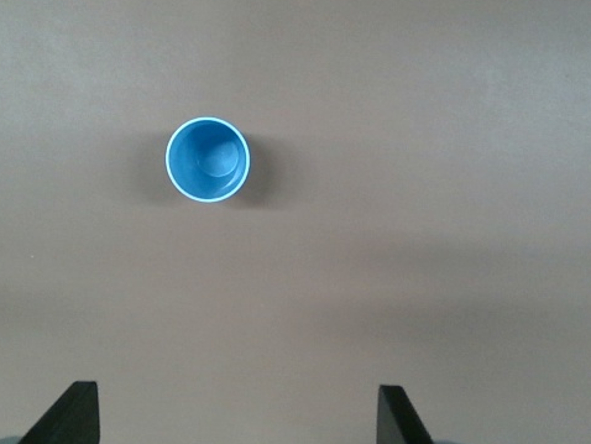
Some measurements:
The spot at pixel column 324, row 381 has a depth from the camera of 23.8 inches.
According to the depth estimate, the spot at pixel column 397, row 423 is 4.9 inches from the camera.
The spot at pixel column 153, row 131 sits 21.1 inches from the camera.
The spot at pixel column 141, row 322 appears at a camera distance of 22.6 inches.
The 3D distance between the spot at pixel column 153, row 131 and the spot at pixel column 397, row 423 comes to 18.8 inches.
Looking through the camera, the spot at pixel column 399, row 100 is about 21.6 inches away.
